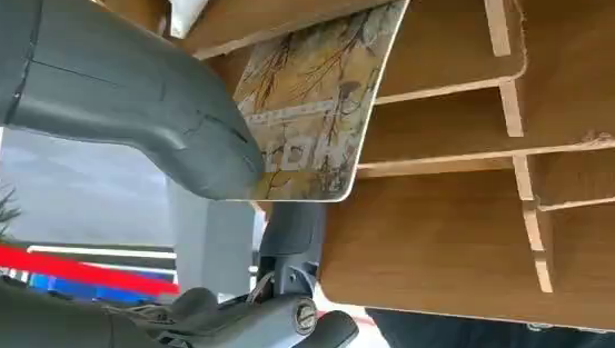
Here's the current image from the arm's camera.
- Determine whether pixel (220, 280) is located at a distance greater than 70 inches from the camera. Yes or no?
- no
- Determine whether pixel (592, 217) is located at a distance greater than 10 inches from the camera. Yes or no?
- no
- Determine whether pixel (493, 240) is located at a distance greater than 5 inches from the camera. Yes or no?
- yes
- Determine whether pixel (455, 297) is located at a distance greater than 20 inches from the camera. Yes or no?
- no
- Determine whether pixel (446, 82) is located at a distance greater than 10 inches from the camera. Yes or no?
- no
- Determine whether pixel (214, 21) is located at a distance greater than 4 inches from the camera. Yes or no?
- yes
